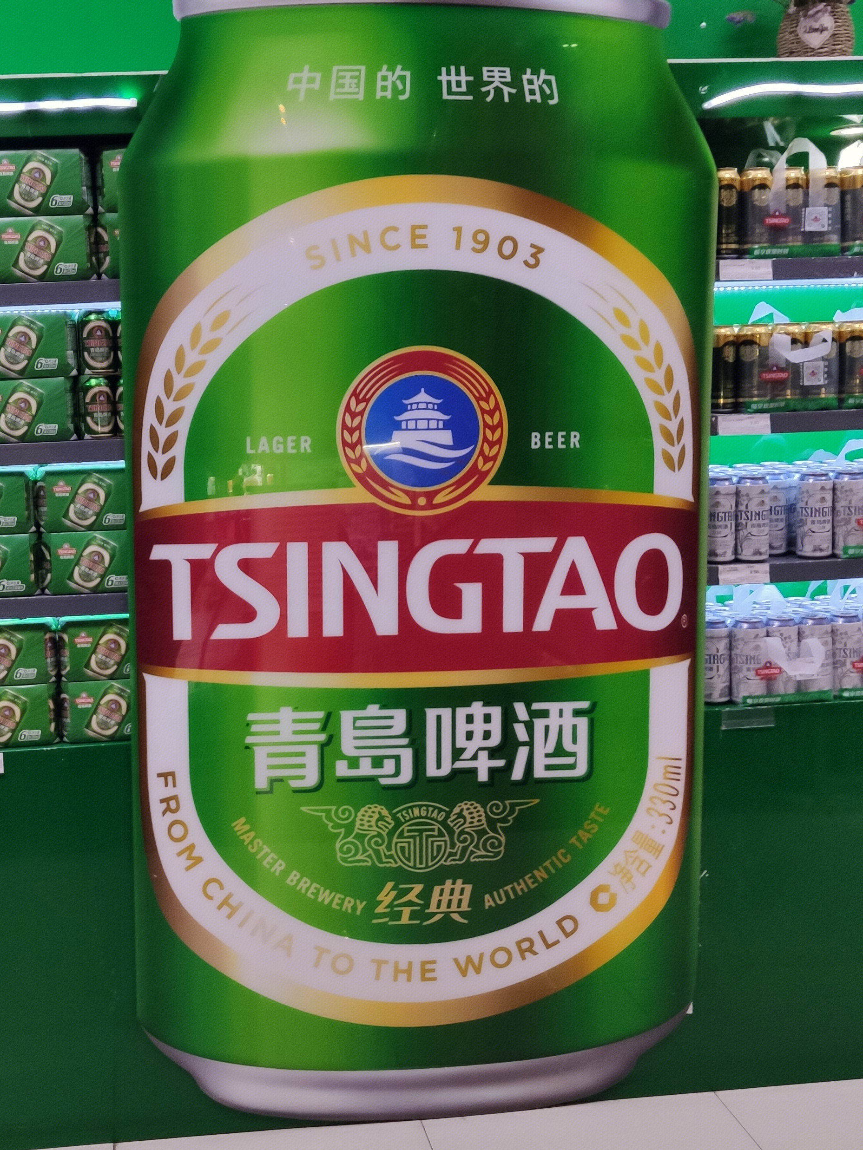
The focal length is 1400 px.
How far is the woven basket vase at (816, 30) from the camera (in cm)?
268.1
